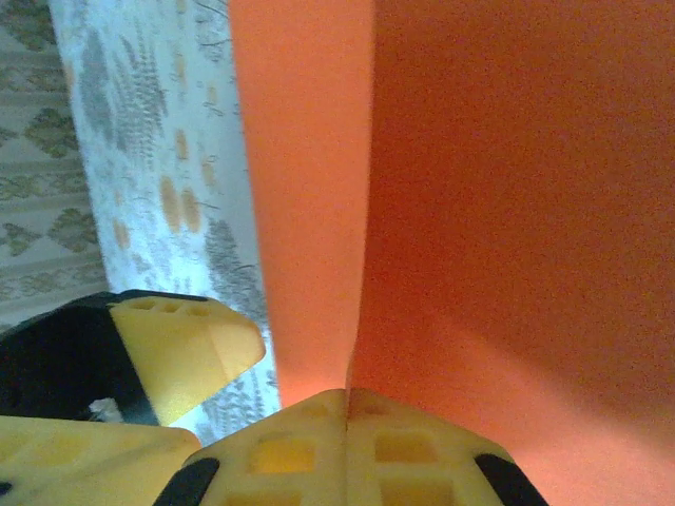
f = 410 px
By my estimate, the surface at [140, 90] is 28.3 cm from the camera.
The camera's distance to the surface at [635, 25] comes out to 6.7 cm.
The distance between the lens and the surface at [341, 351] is 15.4 cm.
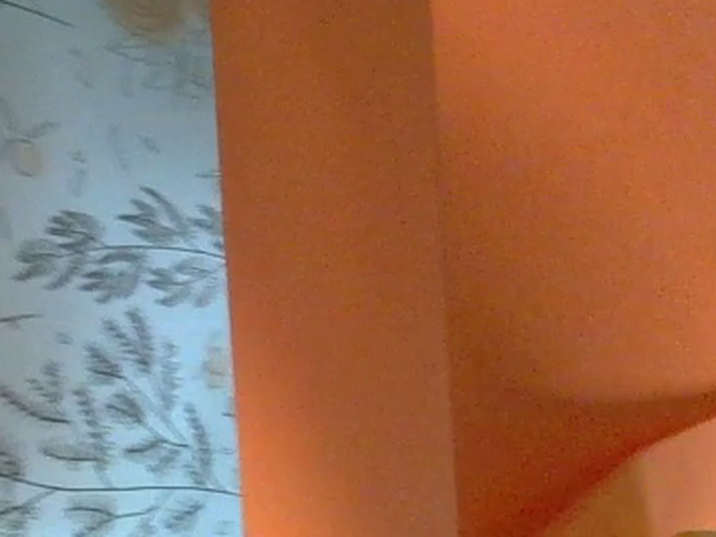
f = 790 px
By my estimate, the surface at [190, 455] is 24.9 cm from the camera.
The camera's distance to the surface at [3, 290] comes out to 18.5 cm.
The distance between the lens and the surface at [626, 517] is 10.0 cm.
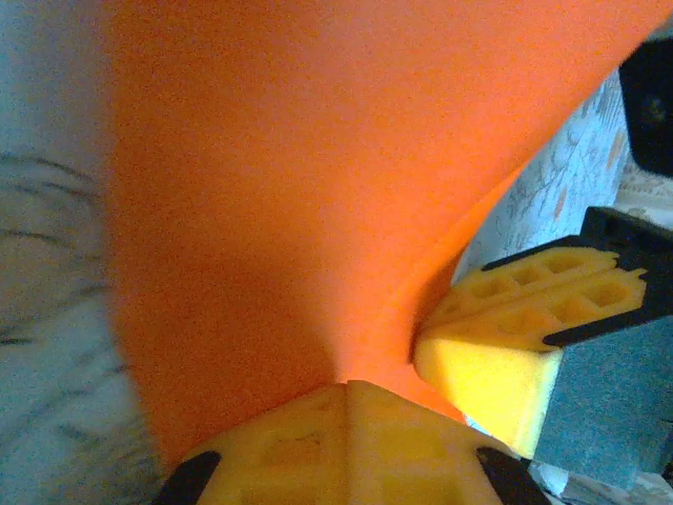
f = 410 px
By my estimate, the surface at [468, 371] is 11.0 cm from the camera.
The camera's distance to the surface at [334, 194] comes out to 7.5 cm.
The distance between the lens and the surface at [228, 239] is 6.0 cm.
